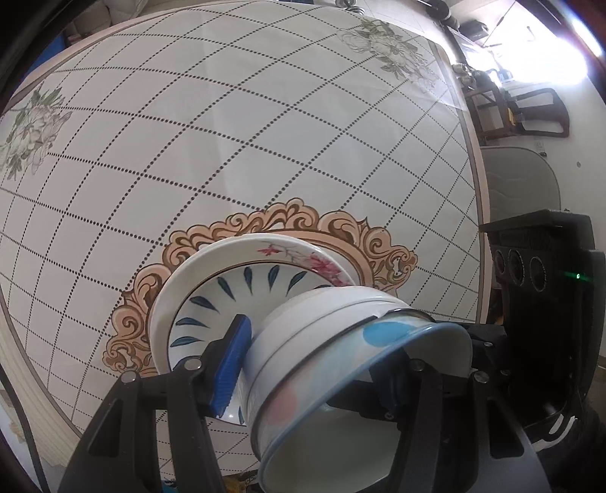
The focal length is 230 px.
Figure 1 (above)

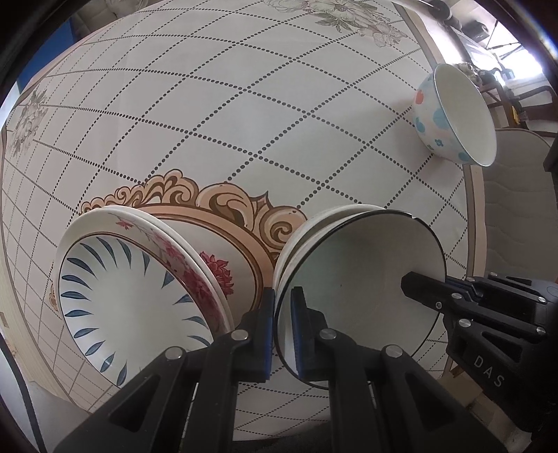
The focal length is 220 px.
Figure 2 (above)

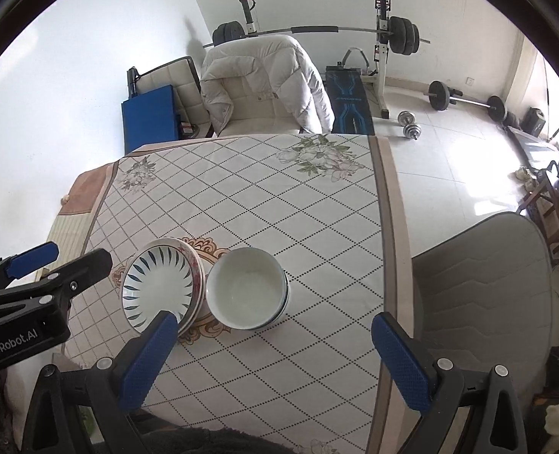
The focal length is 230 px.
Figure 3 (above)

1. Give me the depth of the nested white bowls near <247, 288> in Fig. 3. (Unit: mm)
~360 millimetres
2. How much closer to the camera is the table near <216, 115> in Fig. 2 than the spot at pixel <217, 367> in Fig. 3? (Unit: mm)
181 millimetres
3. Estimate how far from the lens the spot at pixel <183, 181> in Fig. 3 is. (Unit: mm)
~562 millimetres
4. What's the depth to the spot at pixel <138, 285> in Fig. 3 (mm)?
~415 millimetres
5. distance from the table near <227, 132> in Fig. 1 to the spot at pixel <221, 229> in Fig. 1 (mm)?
~95 millimetres
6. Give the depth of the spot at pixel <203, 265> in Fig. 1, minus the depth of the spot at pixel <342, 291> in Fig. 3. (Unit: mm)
-211 millimetres
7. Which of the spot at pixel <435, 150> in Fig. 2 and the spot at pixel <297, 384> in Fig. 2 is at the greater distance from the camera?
The spot at pixel <297, 384> in Fig. 2
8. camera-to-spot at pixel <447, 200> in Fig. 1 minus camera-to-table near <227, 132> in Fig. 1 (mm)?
~110 millimetres
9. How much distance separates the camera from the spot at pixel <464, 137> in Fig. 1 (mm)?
~304 millimetres
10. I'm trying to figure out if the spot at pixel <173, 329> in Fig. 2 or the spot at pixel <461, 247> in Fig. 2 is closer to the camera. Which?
The spot at pixel <173, 329> in Fig. 2
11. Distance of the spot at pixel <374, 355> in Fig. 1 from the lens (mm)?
~72 millimetres
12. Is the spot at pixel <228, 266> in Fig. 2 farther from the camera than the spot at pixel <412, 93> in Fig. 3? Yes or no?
No
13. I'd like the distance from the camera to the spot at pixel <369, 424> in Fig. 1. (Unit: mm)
~128 millimetres
